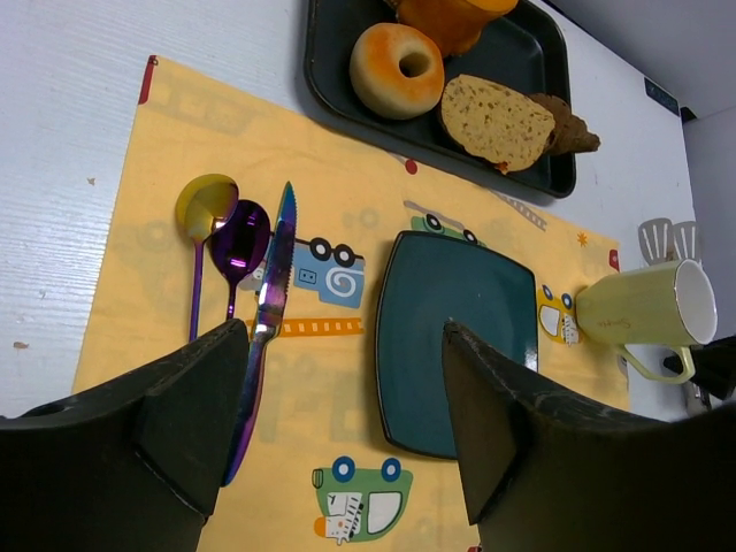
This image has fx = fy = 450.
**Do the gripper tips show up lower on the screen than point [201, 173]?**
Yes.

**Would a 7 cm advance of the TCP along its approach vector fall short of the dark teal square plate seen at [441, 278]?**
Yes.

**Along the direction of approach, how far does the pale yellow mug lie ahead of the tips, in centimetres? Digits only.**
17.0

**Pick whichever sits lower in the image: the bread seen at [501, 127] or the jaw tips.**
The jaw tips.

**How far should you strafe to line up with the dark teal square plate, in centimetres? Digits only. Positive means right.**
+7.5

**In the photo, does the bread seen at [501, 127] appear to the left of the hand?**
No.

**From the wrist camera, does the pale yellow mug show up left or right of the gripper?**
right

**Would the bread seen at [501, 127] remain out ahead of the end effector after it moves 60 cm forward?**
No.

